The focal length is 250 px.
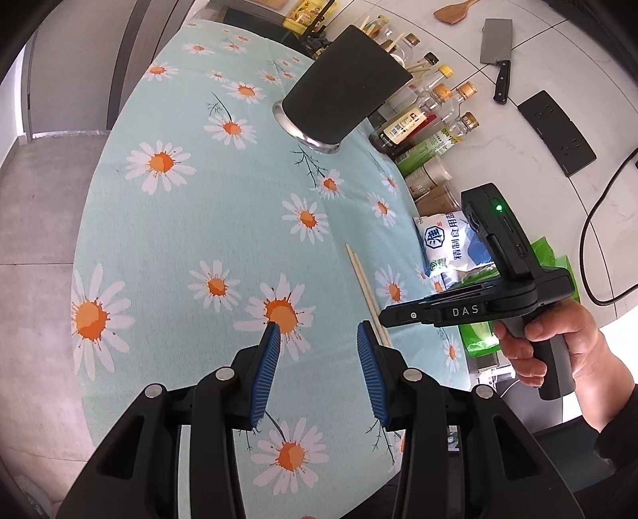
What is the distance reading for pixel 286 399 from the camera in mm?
154

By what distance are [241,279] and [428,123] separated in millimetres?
466

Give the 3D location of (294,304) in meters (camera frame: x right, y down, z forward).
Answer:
(-0.021, 0.029, 0.191)

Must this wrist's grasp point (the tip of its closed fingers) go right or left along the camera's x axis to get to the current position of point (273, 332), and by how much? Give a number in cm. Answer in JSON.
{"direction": "left", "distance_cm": 2.1}

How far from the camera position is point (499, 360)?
0.352m

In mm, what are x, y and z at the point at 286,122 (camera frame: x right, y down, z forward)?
(-45, -190, 282)

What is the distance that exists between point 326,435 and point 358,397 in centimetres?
4.6

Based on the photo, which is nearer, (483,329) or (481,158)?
(483,329)

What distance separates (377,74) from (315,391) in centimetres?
32.4

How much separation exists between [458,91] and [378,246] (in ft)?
1.291

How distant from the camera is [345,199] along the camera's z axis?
295 millimetres

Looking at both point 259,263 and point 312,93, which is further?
point 312,93

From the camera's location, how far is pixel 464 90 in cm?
33.6

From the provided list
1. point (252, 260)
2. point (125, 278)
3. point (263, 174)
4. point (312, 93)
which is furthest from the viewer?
point (312, 93)

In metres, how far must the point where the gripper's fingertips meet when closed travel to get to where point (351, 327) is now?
0.095

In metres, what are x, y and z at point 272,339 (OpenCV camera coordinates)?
(-0.021, 0.031, 0.104)

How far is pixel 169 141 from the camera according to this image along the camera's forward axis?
17.1 cm

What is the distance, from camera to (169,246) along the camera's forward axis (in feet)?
0.476

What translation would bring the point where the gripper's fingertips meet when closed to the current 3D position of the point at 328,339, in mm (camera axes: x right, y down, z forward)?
(7, 25, 66)

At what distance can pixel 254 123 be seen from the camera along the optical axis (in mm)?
252

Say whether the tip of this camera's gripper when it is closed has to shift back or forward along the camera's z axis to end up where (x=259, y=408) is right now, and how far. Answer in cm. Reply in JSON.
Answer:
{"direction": "back", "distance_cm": 5.9}

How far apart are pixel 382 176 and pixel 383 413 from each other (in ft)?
1.317

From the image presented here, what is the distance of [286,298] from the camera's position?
7.46 inches

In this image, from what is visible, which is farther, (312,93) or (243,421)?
(312,93)

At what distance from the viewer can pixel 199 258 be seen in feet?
0.514

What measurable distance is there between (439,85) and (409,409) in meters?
0.500

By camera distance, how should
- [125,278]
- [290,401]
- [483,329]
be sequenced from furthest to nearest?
[483,329], [290,401], [125,278]
